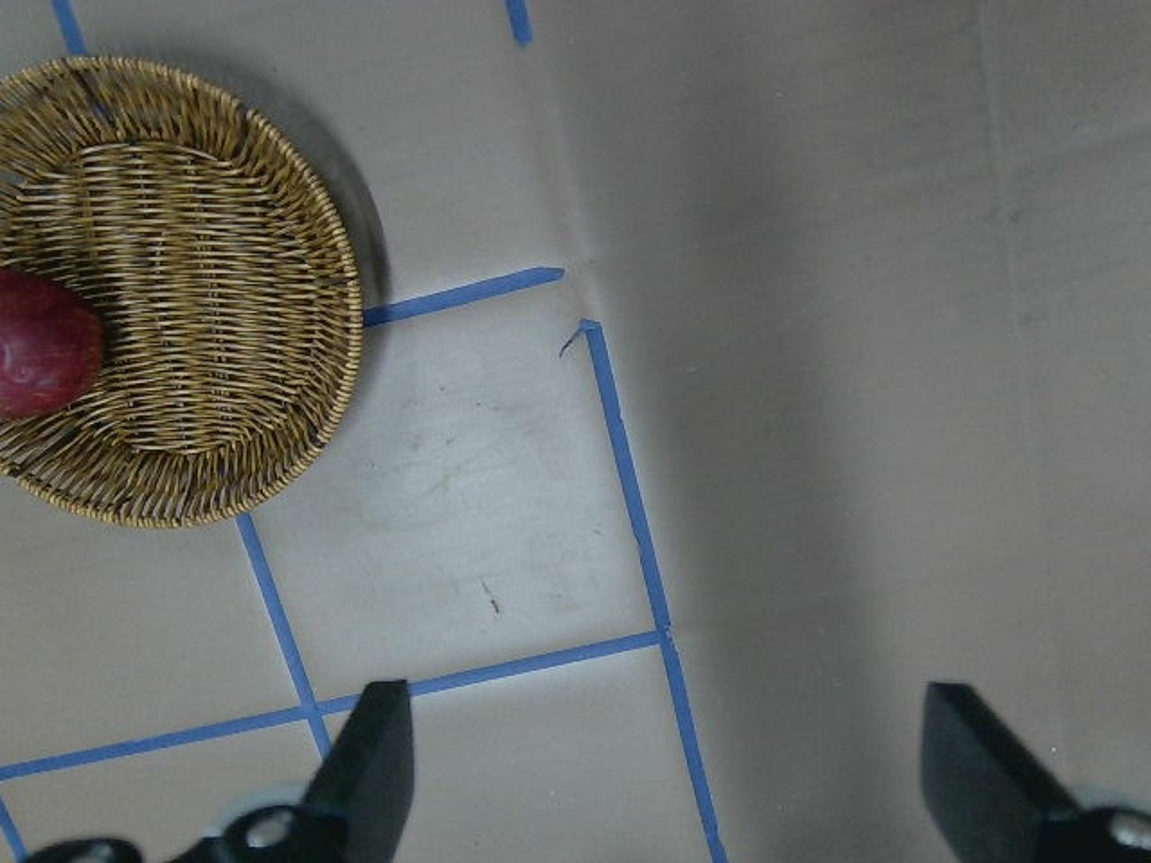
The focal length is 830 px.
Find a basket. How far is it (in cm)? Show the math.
Location: (200, 306)
Edge pixels: (181, 72), (181, 525)
Span in pixels = 525 - 72 = 453 px
Real span ≈ 24.4 cm
Depth = focal length · real span / span in pixels = 830 · 24.4 / 453 = 44.7 cm
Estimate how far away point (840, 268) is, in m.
0.473
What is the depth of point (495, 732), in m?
0.540
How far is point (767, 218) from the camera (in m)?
0.467
